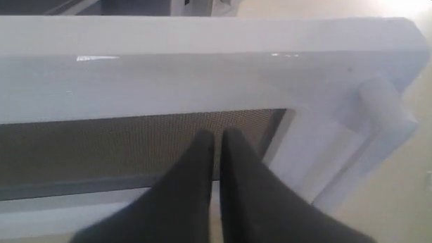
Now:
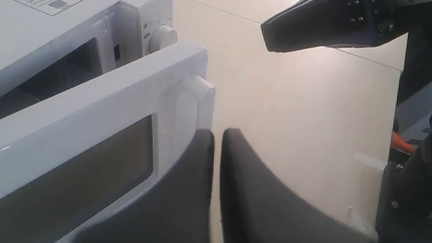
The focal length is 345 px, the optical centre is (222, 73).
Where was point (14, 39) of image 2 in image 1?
out of view
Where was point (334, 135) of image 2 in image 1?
[417, 92]
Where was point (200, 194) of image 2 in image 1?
on the gripper
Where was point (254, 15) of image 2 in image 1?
out of view
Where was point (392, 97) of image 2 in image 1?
out of view
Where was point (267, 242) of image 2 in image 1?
on the gripper
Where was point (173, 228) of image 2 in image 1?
on the gripper
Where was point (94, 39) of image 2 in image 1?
out of view
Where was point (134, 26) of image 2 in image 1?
out of view
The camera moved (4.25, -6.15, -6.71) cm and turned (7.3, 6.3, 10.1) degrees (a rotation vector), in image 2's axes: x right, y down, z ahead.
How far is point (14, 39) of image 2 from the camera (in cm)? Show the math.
In image 1: out of view, so can't triangulate
Depth by eye ≈ 34.1 cm
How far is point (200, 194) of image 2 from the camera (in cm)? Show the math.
In image 1: it moves with the camera, so can't triangulate
Depth by eye ≈ 7.4 cm
